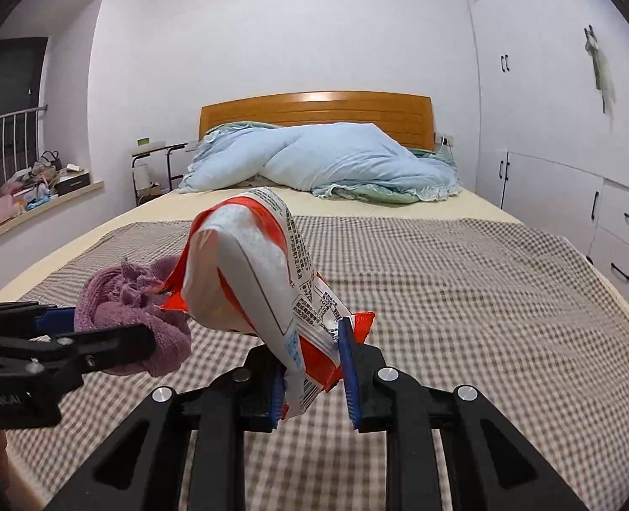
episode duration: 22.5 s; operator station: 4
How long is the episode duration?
The episode duration is 22.5 s.

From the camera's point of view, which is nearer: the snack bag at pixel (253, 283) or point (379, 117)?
the snack bag at pixel (253, 283)

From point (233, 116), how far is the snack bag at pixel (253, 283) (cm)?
~198.9 cm

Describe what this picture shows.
In a white bedroom, a black gripper with blue tips holds a crumpled white and red packet over a bed with a checked cover, while another gripper at the left is next to a purple cloth.

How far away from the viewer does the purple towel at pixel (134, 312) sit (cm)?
~11.5 cm

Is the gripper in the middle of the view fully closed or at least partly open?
It is partly open, with a gap between its two fingertips.

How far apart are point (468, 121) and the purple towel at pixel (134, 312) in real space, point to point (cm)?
~214.2 cm

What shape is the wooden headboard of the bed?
It is a wide, low panel with a gently curved top edge.

